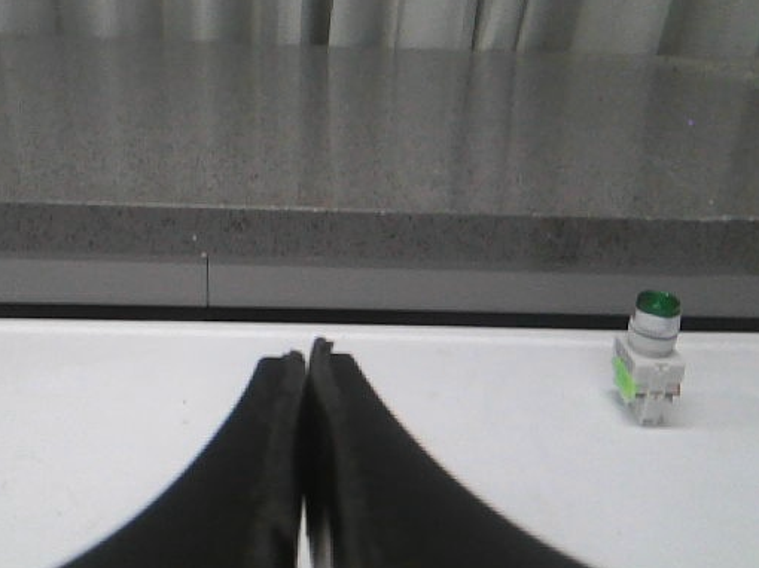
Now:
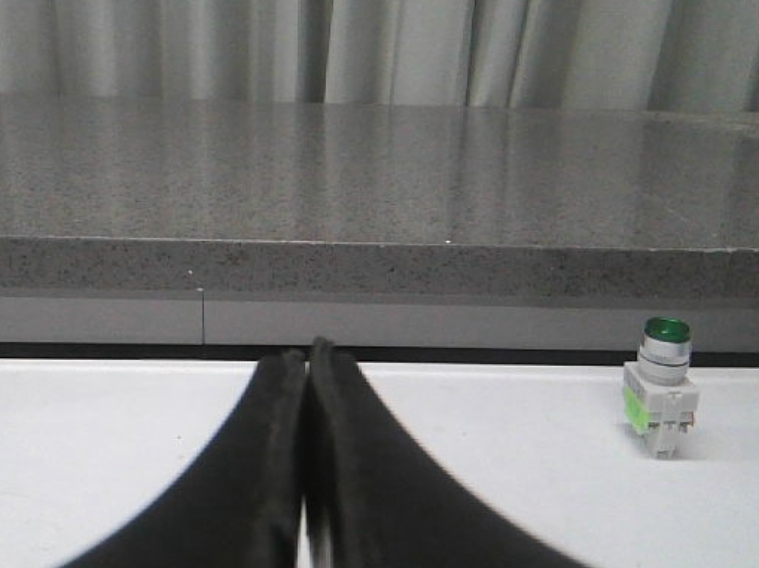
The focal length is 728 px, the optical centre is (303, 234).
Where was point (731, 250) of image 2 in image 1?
[726, 219]
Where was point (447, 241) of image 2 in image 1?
[446, 208]
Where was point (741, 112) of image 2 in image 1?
[753, 57]
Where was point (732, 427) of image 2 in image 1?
[717, 393]
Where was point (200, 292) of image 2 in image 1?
[204, 257]
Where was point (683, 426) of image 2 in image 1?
[669, 396]
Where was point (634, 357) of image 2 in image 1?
[625, 326]
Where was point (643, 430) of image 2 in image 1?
[630, 399]
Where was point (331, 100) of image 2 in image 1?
[335, 42]
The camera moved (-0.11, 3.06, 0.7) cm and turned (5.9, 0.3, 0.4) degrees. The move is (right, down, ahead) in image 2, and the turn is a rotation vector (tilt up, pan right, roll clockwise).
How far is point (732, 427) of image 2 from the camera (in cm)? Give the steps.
Match in image 1: (717, 393)
Lens distortion: small
Without the rotation = (717, 393) rotated by (-5.9, -0.3, -0.4) degrees = (725, 470)
Parallax in y = 470 − 427 = 43 px
Pixels from centre = 470 − 234 = 236 px
Depth = (focal length × move down − pixels from centre × move ahead) ÷ parallax = (728 × 3.06 − 236 × 0.7) ÷ 43 = (2227.68 − 165.2) ÷ 43 = 2062.48 ÷ 43 = 48.0 cm
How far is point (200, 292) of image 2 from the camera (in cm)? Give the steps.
Match in image 1: (204, 257)
Lens distortion: small
Without the rotation = (204, 257) rotated by (-5.9, -0.3, -0.4) degrees = (200, 333)
Parallax in y = 333 − 292 = 41 px
Pixels from centre = 333 − 234 = 99 px
Depth = (focal length × move down − pixels from centre × move ahead) ÷ parallax = (728 × 3.06 − 99 × 0.7) ÷ 41 = (2227.68 − 69.3) ÷ 41 = 2158.38 ÷ 41 = 52.6 cm
